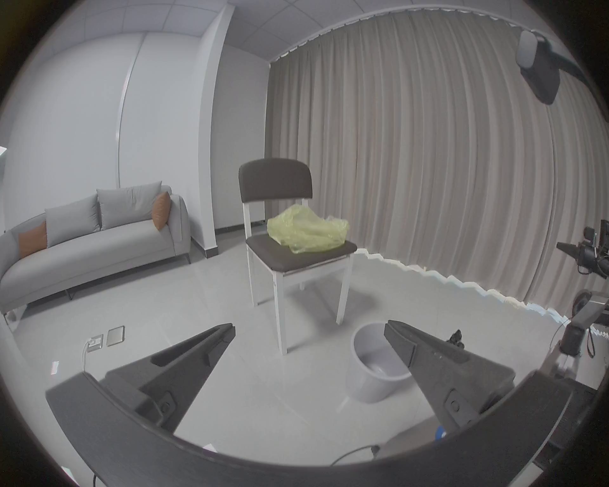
Does point [337, 140] or point [392, 175] sit farther from the camera?
Point [337, 140] is the more distant one.
Does point [232, 349] or point [360, 204] sit farther from the camera?
Point [360, 204] is the more distant one.
Does point [192, 244] or point [225, 262] sit farther from the camera?
Point [192, 244] is the more distant one.
